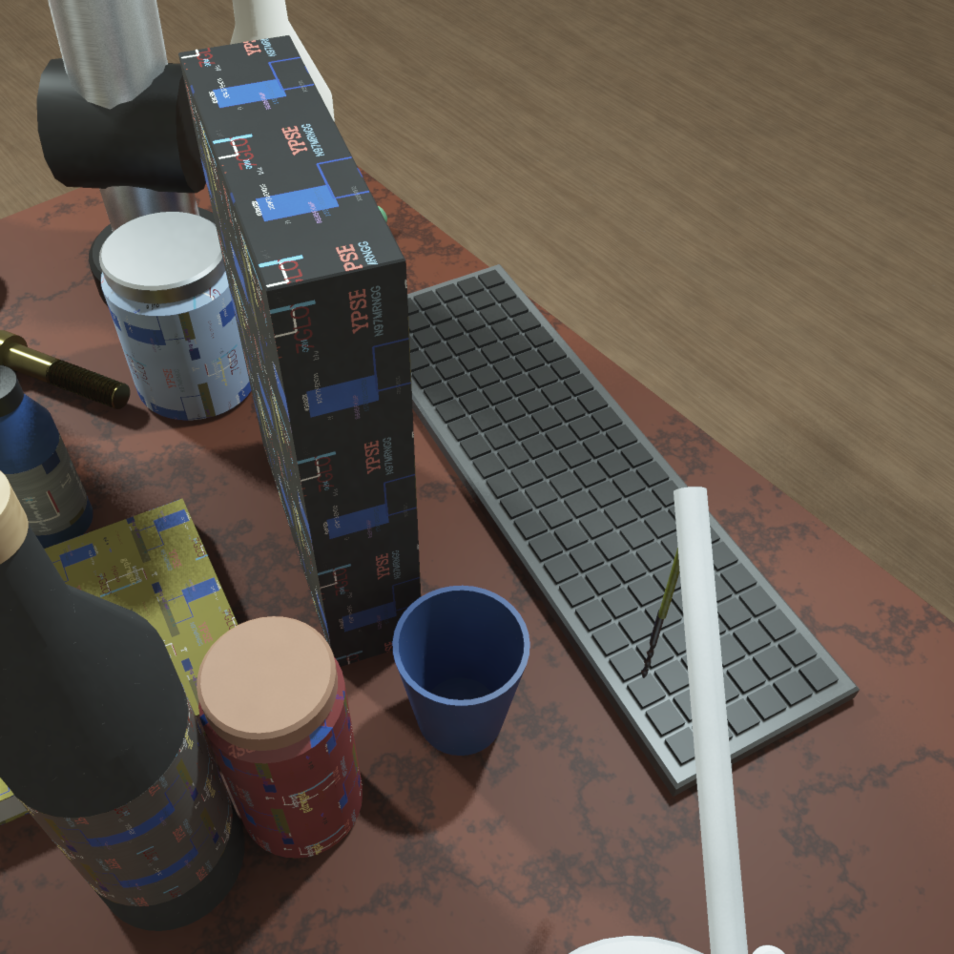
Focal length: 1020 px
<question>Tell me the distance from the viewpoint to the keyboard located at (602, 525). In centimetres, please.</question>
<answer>65.9cm</answer>
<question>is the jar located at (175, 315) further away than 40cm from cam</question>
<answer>yes</answer>
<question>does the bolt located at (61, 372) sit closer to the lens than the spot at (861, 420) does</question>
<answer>yes</answer>
